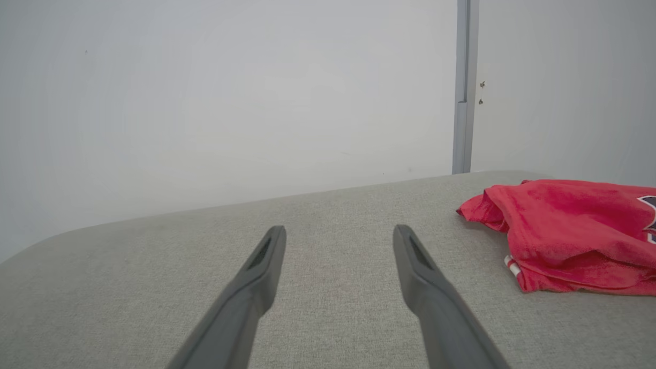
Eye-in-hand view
Q1. Which has the larger distance to the camera, the point at column 392, row 12 or the point at column 278, row 181?
A1. the point at column 278, row 181

Q2. Estimate the real-world distance between the point at column 290, row 66 and the point at column 278, row 181.
A2. 27 cm

Q3. does the point at column 200, row 256 sit further than 23 cm away from the lens
True or false?
A3. true

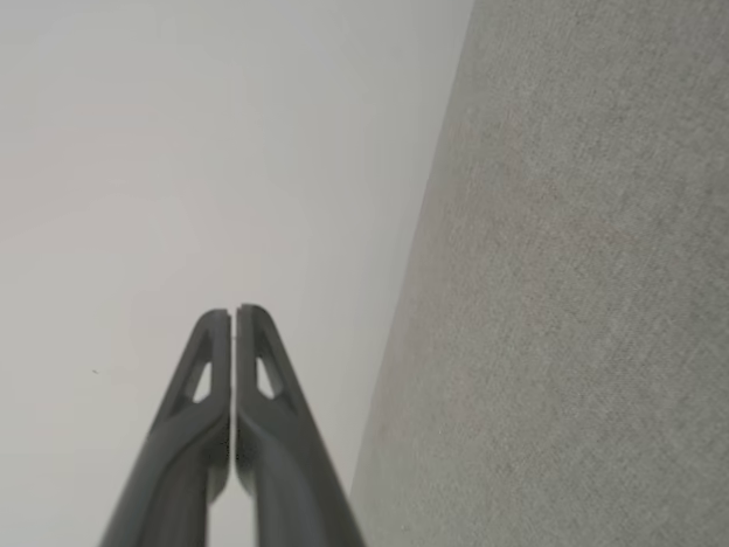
Q4. Which has the larger distance to the camera, the point at column 519, row 227 or the point at column 699, row 540?
A4. the point at column 519, row 227

Q5. Estimate the real-world distance between the point at column 548, row 465 and the point at column 726, row 396.
A5. 10 cm

Q6. does the point at column 583, row 414 sit further than 10 cm away from the lens
True or false?
A6. true

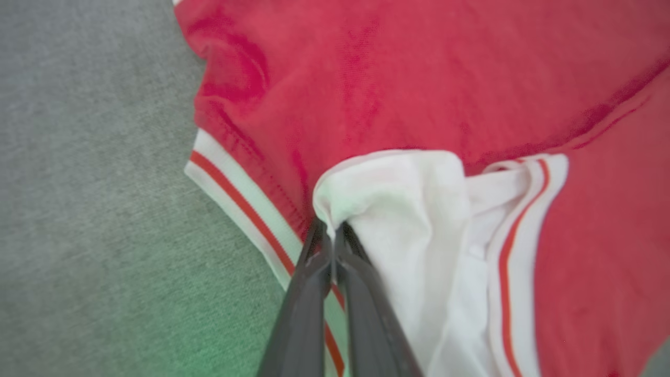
Q7. Estimate the real-world distance between the point at column 251, row 353 and the point at column 114, row 241.
A7. 7 cm

Q8. does the point at column 114, row 241 sit further than 7 cm away from the lens
True or false?
A8. true

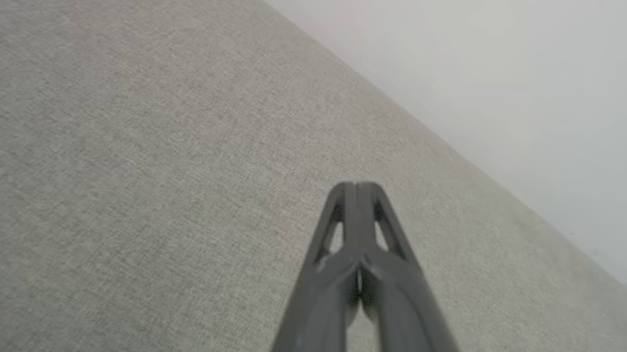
Q9. Estimate the real-world distance between the point at column 247, row 350 and the point at column 56, row 203.
A9. 10 cm

Q10. does the point at column 247, row 350 sit further than 10 cm away from the lens
True or false?
A10. true

